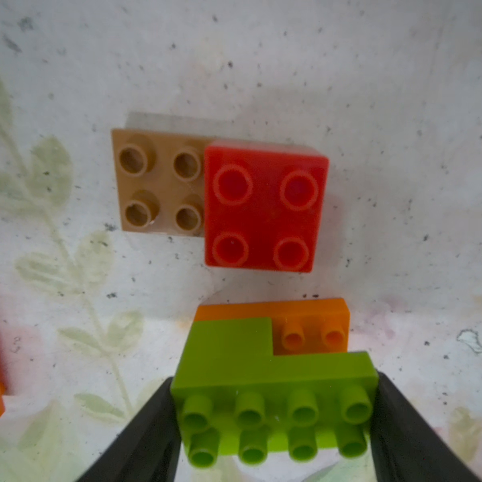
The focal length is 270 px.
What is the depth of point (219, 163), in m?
0.068
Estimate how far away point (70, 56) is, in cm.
8.3
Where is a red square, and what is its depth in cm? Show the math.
Pixel: (265, 181)
Opposite edges: (205, 201), (321, 210)
Size in pixels = √((321 − 205)² + (210 − 201)²) = 116 px
Actual size ≈ 3.1 cm
Distance = focal length × actual size ÷ size in pixels = 270 × 3.1 ÷ 116 = 7.2 cm
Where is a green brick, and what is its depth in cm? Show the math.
Pixel: (257, 402)
Opposite edges: (173, 396), (376, 384)
Size in pixels = √((376 − 173)² + (396 − 384)²) = 203 px
Actual size ≈ 6.3 cm
Distance = focal length × actual size ÷ size in pixels = 270 × 6.3 ÷ 203 = 8.4 cm
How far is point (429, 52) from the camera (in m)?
0.086
